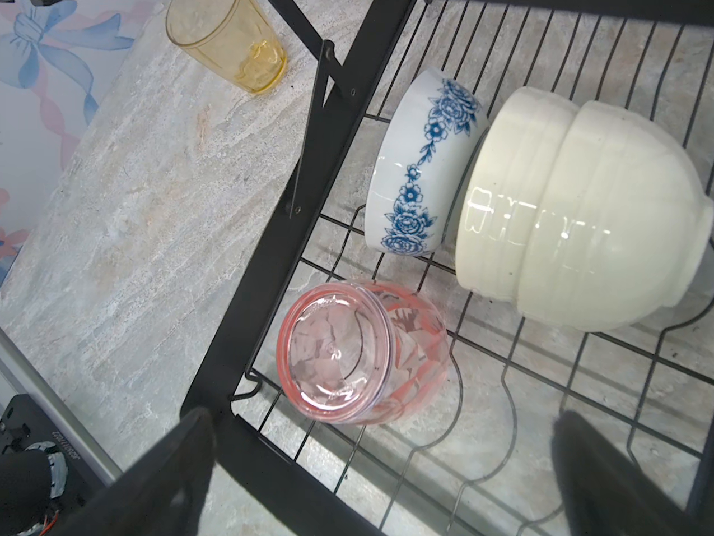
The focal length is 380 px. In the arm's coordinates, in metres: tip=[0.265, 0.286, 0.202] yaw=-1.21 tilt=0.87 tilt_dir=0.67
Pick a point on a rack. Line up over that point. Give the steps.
Rack: at (250, 287)
Where the gripper would land: (472, 385)
Offset right in the picture ≈ -0.142 m
Offset up in the picture ≈ 0.062 m
Picture right, in the arm's axes = (cos(yaw), sin(yaw)) = (cos(-1.21), sin(-1.21)) = (0.353, -0.936)
Picture up, in the arm's axes = (-sin(yaw), cos(yaw)) = (0.936, 0.353)
Move = offset right · picture right + offset up · picture up = -0.142 · (0.353, -0.936) + 0.062 · (0.936, 0.353) = (0.008, 0.155) m
Target = tip + move = (0.265, 0.286) + (0.008, 0.155) = (0.273, 0.441) m
Length of the move = √(0.008² + 0.155²) = 0.155 m
Lined up already (within 0.02 m)? 0.155 ≥ 0.02, so no
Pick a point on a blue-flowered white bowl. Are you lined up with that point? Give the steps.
Blue-flowered white bowl: at (418, 171)
Where the gripper would land: (472, 385)
Offset right in the picture ≈ -0.005 m
Offset up in the picture ≈ 0.101 m
Picture right, in the arm's axes = (cos(yaw), sin(yaw)) = (cos(-1.21), sin(-1.21)) = (0.353, -0.936)
Picture up, in the arm's axes = (-sin(yaw), cos(yaw)) = (0.936, 0.353)
Move = offset right · picture right + offset up · picture up = -0.005 · (0.353, -0.936) + 0.101 · (0.936, 0.353) = (0.093, 0.040) m
Target = tip + move = (0.265, 0.286) + (0.093, 0.040) = (0.358, 0.326) m
Length of the move = √(0.093² + 0.040²) = 0.101 m
Lined up (within 0.02 m)? 0.101 ≥ 0.02, so no
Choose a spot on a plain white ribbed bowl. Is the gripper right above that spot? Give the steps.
Plain white ribbed bowl: at (579, 212)
Where the gripper would land: (472, 385)
Offset right in the picture ≈ 0.065 m
Offset up in the picture ≈ 0.071 m
Picture right, in the arm's axes = (cos(yaw), sin(yaw)) = (cos(-1.21), sin(-1.21)) = (0.353, -0.936)
Picture up, in the arm's axes = (-sin(yaw), cos(yaw)) = (0.936, 0.353)
Move = offset right · picture right + offset up · picture up = 0.065 · (0.353, -0.936) + 0.071 · (0.936, 0.353) = (0.089, -0.036) m
Target = tip + move = (0.265, 0.286) + (0.089, -0.036) = (0.354, 0.250) m
Length of the move = √(0.089² + (-0.036)²) = 0.096 m
Lined up (within 0.02 m)? 0.096 ≥ 0.02, so no
